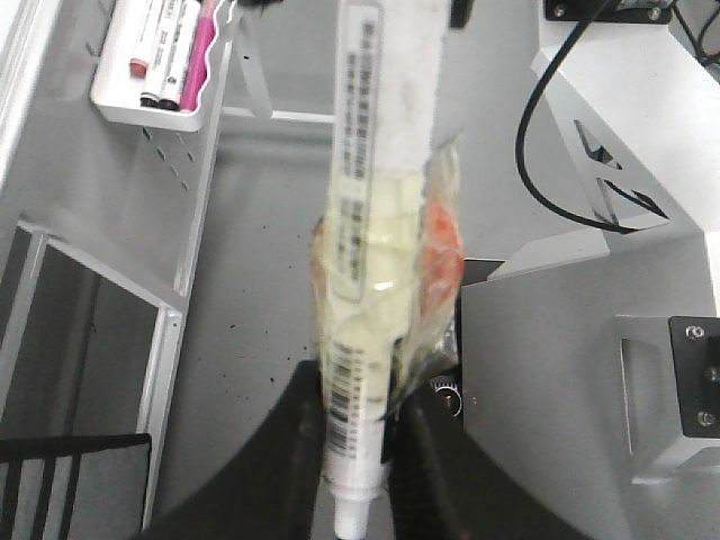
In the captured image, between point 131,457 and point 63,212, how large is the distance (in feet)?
0.880

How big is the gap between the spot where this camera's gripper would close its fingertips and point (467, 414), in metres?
0.790

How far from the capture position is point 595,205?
20.43 inches

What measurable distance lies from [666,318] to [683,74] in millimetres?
202

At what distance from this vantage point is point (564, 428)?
60.3 centimetres

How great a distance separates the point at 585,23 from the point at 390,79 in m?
0.305

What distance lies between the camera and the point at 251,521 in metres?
0.063

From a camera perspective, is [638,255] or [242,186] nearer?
[638,255]

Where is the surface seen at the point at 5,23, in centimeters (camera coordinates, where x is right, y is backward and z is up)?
(-18.2, -28.6, 11.5)

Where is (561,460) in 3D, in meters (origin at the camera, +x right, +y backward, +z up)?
(0.216, -0.602, -0.229)

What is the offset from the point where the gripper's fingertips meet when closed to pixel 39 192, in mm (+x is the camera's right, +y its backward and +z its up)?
(-209, -250, 69)

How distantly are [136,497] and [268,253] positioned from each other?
593mm

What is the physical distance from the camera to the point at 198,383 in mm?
1021

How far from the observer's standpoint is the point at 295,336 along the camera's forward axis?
1052 millimetres

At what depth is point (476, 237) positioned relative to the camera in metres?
1.130

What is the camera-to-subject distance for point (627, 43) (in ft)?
1.382

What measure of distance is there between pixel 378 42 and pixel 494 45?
130.9 cm

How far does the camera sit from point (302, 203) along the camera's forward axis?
1135 mm

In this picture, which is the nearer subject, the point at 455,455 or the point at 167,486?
the point at 455,455

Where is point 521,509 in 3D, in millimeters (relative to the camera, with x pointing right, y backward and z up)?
(20, -68, -32)

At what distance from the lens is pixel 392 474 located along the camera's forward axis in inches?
4.09

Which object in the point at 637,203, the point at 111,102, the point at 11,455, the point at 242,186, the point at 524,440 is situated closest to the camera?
the point at 11,455

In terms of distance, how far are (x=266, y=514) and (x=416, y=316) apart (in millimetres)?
43

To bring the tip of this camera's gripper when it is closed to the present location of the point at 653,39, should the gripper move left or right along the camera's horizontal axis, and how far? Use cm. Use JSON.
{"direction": "right", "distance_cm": 22.0}

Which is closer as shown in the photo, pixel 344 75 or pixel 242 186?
pixel 344 75

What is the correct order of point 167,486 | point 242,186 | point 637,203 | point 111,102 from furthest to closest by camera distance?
point 242,186, point 167,486, point 637,203, point 111,102

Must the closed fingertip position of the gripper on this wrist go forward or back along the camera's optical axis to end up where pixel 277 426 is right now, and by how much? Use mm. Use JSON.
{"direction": "back", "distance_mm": 30}
